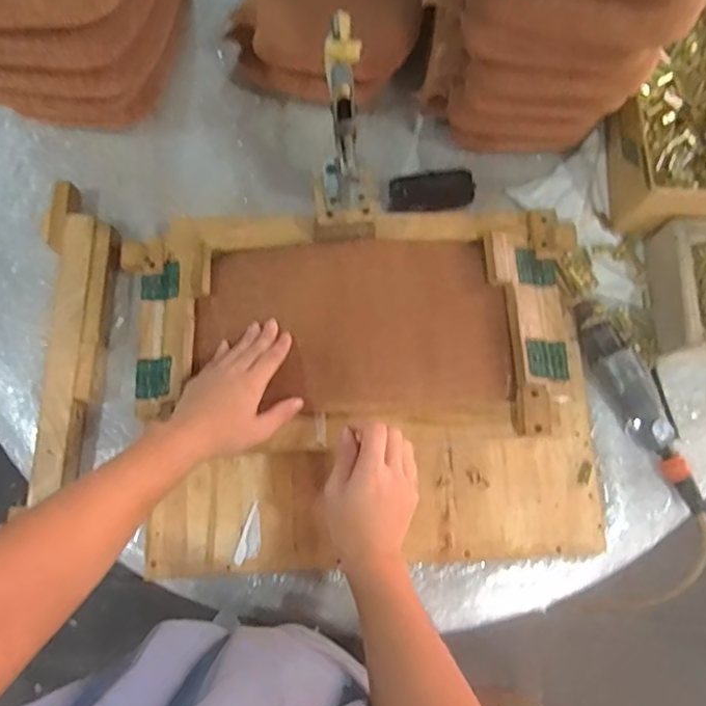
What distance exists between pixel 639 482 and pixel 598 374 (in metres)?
0.143

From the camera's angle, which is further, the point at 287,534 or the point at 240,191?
the point at 240,191

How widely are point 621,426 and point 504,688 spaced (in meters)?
0.850

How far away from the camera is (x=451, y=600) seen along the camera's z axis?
68.3cm

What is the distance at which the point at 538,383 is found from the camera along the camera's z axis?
0.674 metres

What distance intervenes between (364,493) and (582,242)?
0.481 meters

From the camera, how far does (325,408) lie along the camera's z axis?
2.186 ft

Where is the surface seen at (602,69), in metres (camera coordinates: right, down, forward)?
(0.252, -0.285, 0.605)

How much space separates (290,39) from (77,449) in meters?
0.577

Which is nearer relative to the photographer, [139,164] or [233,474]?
[233,474]

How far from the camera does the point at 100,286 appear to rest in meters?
0.745

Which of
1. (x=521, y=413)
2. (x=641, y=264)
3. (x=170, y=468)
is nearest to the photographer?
(x=170, y=468)

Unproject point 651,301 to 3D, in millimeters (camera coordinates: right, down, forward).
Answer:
(388, -66, 768)

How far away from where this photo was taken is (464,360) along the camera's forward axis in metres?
0.683

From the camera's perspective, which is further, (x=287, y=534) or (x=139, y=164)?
(x=139, y=164)

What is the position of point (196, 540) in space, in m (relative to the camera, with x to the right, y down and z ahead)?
(-0.181, 0.218, 0.674)

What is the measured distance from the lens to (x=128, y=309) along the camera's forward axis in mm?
771

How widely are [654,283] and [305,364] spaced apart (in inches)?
17.99

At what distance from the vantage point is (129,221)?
80.8 cm

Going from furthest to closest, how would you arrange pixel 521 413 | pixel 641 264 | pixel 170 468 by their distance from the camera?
pixel 641 264, pixel 521 413, pixel 170 468

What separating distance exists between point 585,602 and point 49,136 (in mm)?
1432

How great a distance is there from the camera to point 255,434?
0.592 metres

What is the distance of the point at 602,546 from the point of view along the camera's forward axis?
68.6cm
